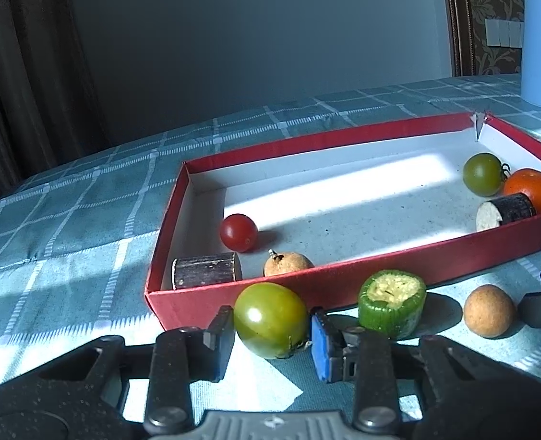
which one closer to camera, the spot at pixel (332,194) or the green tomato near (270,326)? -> the green tomato near (270,326)
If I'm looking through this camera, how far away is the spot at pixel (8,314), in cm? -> 22.3 cm
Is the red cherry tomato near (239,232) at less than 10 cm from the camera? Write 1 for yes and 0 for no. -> 0
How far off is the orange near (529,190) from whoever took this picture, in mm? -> 199 mm
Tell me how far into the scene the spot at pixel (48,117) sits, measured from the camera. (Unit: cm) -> 96.4 cm
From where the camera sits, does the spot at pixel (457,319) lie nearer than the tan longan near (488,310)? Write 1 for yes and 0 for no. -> 0
